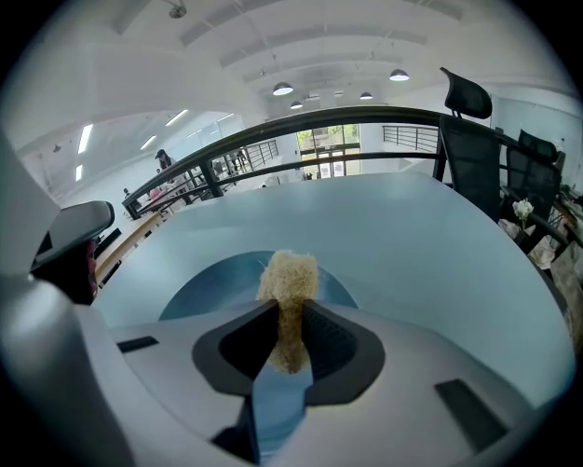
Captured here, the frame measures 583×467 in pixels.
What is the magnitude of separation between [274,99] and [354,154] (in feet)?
23.313

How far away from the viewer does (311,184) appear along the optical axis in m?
0.518

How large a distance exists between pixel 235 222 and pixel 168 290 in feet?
0.803

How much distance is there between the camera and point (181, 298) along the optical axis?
0.172 meters

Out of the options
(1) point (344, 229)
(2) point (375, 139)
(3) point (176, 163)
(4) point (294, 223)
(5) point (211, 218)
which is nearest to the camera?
(1) point (344, 229)

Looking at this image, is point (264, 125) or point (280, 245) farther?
point (264, 125)

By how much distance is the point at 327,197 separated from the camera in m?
0.396

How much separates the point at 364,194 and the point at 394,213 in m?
0.123

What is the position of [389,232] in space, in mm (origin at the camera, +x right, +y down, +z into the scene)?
(183, 0, 227)

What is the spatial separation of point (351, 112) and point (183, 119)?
19.988 feet

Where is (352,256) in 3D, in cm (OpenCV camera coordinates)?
(9.6, 3.7, 20.8)

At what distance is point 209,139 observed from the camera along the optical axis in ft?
13.916

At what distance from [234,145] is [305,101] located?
6.924 m

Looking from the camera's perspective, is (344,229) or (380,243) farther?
(344,229)

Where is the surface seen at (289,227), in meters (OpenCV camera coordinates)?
(-0.005, -0.013, 0.309)

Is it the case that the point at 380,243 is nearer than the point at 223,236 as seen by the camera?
Yes

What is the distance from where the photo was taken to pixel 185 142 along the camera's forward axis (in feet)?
13.380

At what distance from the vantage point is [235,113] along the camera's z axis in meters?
3.520

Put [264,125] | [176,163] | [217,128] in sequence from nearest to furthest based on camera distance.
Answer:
1. [264,125]
2. [176,163]
3. [217,128]

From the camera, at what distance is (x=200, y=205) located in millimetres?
637

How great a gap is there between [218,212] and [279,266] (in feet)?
1.550

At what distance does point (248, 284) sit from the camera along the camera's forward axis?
20.1cm

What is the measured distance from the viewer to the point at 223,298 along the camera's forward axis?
0.189 meters
